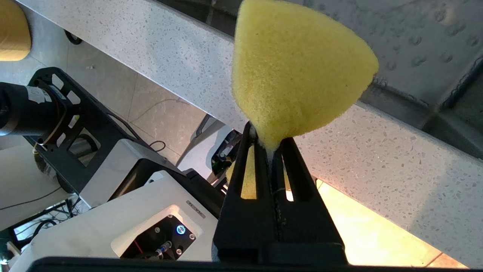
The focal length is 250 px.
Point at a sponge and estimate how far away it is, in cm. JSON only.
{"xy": [298, 71], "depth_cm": 8.9}
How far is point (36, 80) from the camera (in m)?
0.47
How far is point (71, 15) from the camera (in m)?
0.39
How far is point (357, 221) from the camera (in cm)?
120.9
